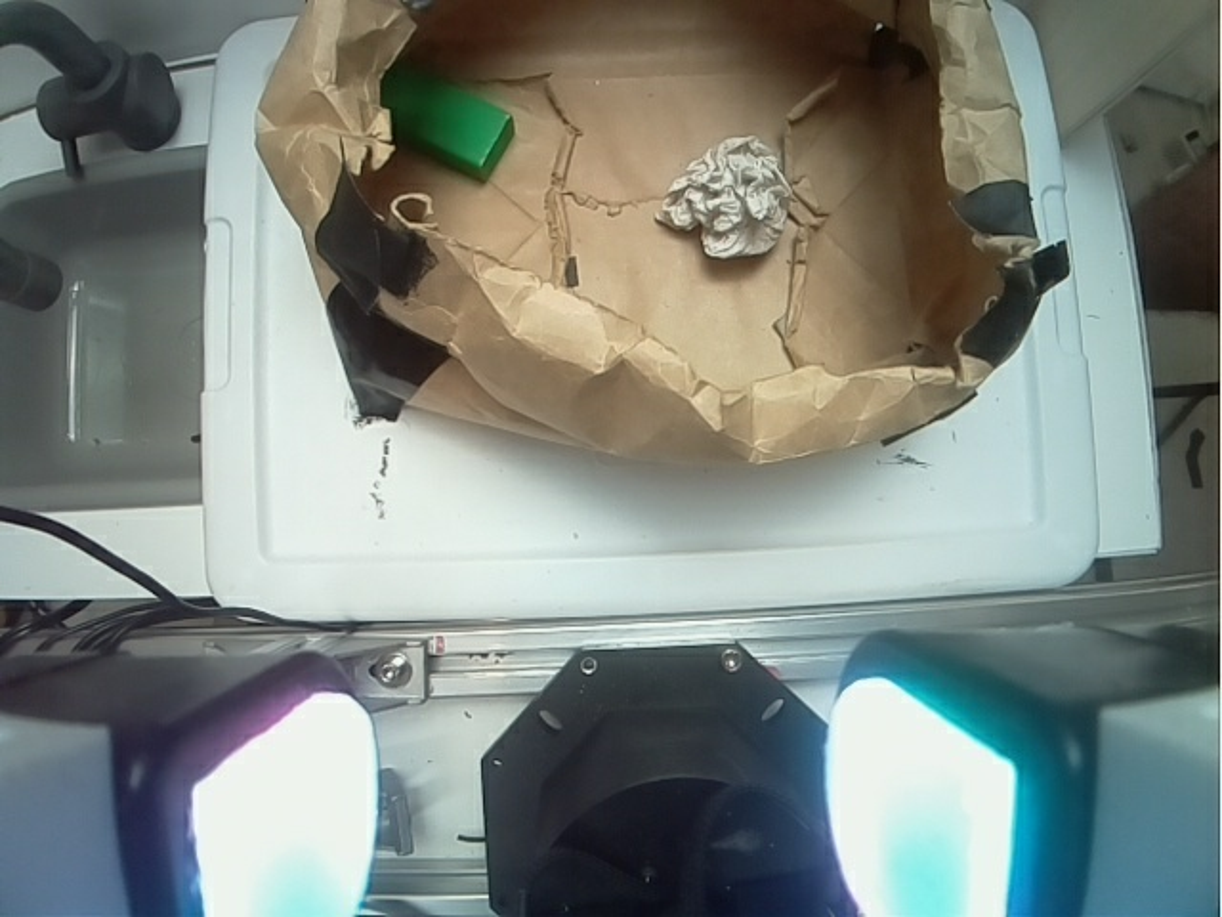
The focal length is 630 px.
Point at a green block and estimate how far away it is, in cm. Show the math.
Pixel: (449, 119)
Opposite edges: (427, 156), (459, 83)
Apparent size = sqrt((459 - 427)^2 + (156 - 83)^2) = 80 px
Actual size ≈ 3.4 cm
Depth = focal length * actual size / apparent size = 630 * 3.4 / 80 = 26.8 cm
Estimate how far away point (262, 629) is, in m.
0.272
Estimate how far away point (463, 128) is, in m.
0.263
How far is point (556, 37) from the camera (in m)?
0.264
